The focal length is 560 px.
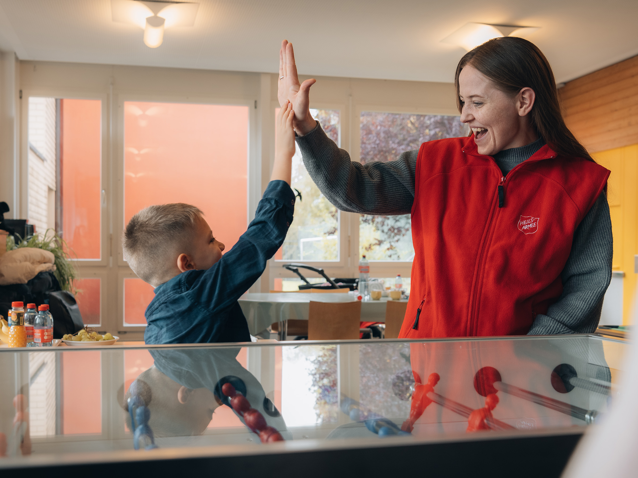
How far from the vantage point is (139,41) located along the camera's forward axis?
5.23 metres

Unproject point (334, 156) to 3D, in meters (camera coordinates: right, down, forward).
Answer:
(0.03, -0.18, 1.21)

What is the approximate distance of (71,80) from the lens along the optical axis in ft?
19.3

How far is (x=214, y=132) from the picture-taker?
6.25m

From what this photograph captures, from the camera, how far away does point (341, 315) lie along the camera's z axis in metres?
3.47

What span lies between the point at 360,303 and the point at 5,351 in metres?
2.86

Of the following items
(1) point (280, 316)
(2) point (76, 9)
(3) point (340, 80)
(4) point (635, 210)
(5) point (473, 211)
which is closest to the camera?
(5) point (473, 211)

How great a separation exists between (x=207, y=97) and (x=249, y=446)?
614 centimetres

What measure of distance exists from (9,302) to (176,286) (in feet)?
10.7

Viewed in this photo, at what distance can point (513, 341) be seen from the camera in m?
0.93

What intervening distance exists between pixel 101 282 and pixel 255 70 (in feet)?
9.28

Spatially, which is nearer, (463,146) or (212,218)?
(463,146)

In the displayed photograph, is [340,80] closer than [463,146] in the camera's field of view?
No

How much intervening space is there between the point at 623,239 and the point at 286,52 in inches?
211

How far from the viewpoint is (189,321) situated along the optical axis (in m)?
1.26

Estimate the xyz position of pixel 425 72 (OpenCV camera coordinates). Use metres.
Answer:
(1.17, -1.84, 6.15)

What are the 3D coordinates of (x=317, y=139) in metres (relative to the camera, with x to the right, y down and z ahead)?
(0.00, -0.22, 1.20)

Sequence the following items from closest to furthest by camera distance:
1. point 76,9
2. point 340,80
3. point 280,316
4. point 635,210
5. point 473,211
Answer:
point 473,211 → point 280,316 → point 76,9 → point 635,210 → point 340,80

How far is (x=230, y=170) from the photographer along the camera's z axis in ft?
20.6

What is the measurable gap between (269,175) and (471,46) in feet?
8.10

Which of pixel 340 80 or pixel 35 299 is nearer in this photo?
pixel 35 299

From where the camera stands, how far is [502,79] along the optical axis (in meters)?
1.19

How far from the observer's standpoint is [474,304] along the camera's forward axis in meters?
1.13
